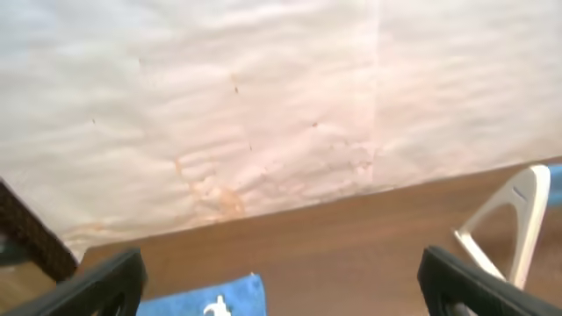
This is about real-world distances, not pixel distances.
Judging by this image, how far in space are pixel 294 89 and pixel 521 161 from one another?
71.8 cm

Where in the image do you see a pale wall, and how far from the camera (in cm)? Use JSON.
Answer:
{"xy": [262, 104], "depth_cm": 61.5}

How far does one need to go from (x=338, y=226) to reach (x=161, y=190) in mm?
457

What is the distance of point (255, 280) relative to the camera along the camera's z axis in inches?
25.28

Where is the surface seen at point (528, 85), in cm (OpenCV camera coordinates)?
(61.1, -17.7, 68.0)

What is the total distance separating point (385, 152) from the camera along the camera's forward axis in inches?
28.88

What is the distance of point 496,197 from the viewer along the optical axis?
0.517 meters

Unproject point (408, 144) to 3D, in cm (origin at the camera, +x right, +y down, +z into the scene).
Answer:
(34.5, -3.8, 73.0)

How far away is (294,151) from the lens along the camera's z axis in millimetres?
694

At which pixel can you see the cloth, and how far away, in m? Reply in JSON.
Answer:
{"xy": [237, 297], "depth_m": 0.619}

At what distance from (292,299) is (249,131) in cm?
37.7

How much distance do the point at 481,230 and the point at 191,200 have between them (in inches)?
28.09

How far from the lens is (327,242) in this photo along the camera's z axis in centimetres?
69.9

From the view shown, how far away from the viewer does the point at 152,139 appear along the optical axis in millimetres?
623

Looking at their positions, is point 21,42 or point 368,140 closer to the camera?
point 21,42

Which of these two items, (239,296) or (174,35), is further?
(239,296)

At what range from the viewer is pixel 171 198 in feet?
2.374

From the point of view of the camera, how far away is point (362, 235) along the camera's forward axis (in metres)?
0.703
